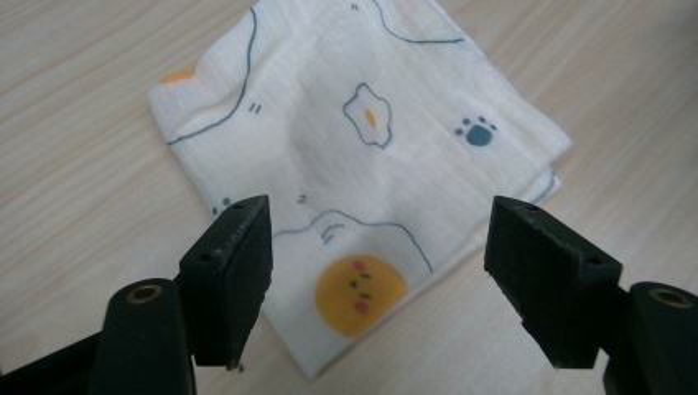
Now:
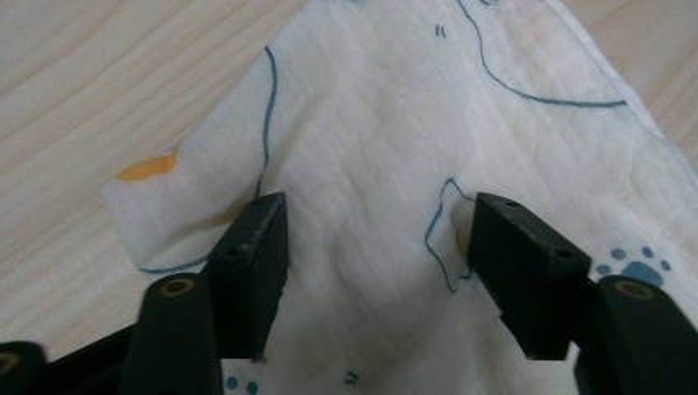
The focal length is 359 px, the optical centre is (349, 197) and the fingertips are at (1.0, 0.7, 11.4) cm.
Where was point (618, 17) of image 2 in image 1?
[470, 7]
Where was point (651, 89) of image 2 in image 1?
[491, 47]
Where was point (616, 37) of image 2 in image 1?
[469, 18]
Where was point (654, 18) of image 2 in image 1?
[491, 8]
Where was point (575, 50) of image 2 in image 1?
[433, 13]
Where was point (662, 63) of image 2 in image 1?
[497, 32]
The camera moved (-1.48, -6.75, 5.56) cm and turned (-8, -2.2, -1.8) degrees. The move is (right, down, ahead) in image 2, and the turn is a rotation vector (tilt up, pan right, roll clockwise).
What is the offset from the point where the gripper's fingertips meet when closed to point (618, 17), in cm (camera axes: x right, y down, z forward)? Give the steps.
Same point in image 1: (470, 7)
Lens distortion: small
Corrected for the turn = (470, 7) rotated by (8, 2.2, 1.8) degrees = (505, -62)
Shift in x = 505 - 618 = -113 px
Pixels from centre = 505 - 349 = 156 px
Depth = (focal length * move right - pixels from centre * move ahead) / shift = (359 * (-1.48) - 156 * 5.56) / (-113) = (-531.32 - 867.36) / (-113) = -1398.68 / (-113) = 12.4 cm
Right of the camera = (x - centre x) * depth / focal length = (618 - 349) * 12.4 / 359 = 9.3 cm
Down from the camera = (y - centre y) * depth / focal length = (17 - 197) * 12.4 / 359 = -6.2 cm
Offset = (right, down, depth) - fingertips = (9.3, -6.2, 12.4) - (1.0, 0.7, 11.4) = (8.3, -6.9, 1.0) cm
Between the fingers? no
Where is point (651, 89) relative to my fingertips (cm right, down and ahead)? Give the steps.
Same point in image 1: (491, 47)
Lens distortion: small
Corrected for the turn = (491, 47) rotated by (8, 2.2, 1.8) degrees = (524, -14)
Shift in x = 524 - 651 = -127 px
Pixels from centre = 524 - 349 = 175 px
Depth = (focal length * move right - pixels from centre * move ahead) / shift = (359 * (-1.48) - 175 * 5.56) / (-127) = (-531.32 - 973) / (-127) = -1504.32 / (-127) = 11.8 cm
Right of the camera = (x - centre x) * depth / focal length = (651 - 349) * 11.8 / 359 = 9.9 cm
Down from the camera = (y - centre y) * depth / focal length = (89 - 197) * 11.8 / 359 = -3.5 cm
Offset = (right, down, depth) - fingertips = (9.9, -3.5, 11.8) - (1.0, 0.7, 11.4) = (8.9, -4.2, 0.4) cm
Between the fingers? no
